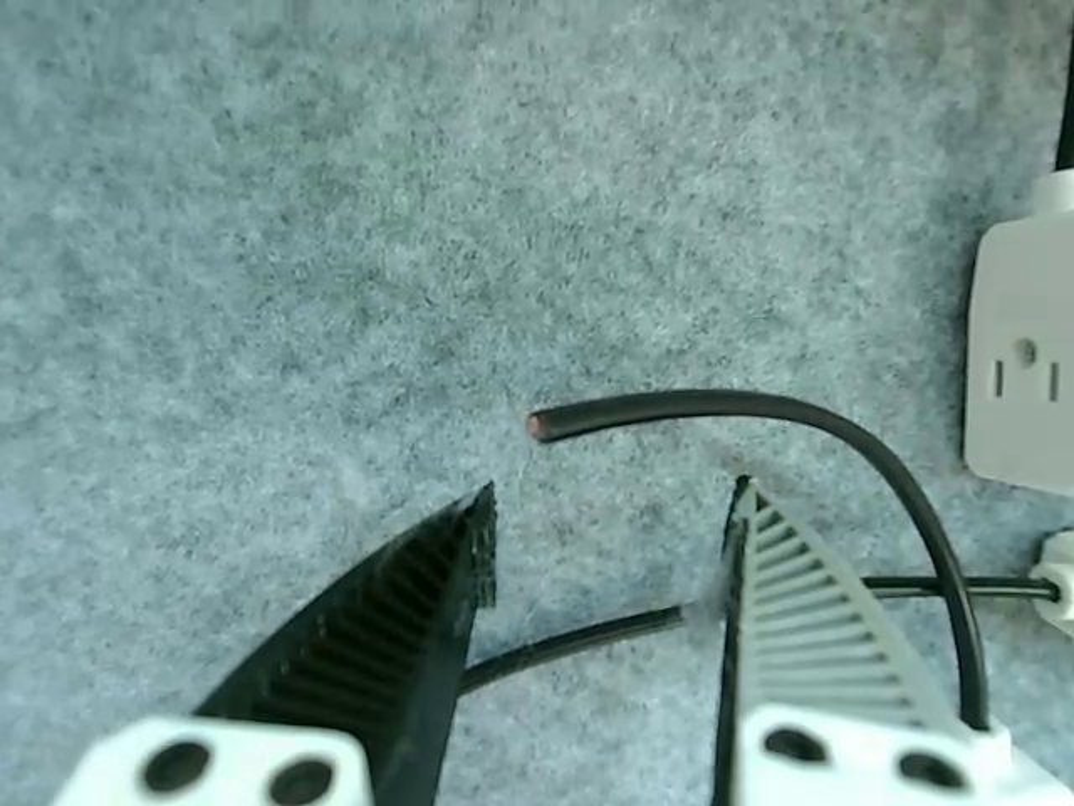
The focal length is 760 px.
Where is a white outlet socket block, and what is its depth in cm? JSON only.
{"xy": [1019, 361], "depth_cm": 13.6}
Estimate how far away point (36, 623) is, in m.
0.132
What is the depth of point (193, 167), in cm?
12.8
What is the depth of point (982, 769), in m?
0.072
